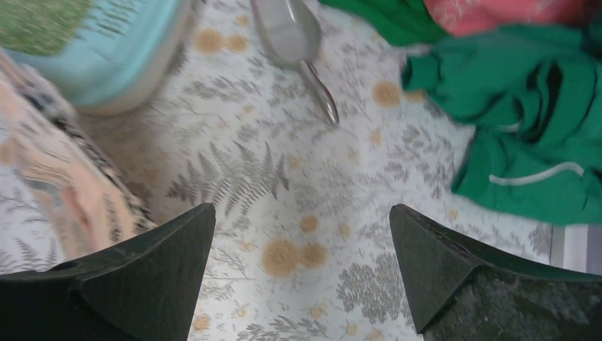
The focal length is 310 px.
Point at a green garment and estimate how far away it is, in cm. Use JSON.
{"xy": [510, 78], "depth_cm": 35.3}
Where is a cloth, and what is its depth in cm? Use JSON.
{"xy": [467, 17], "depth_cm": 42.6}
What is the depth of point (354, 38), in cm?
44.6
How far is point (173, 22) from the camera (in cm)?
34.8
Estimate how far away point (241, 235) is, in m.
0.382
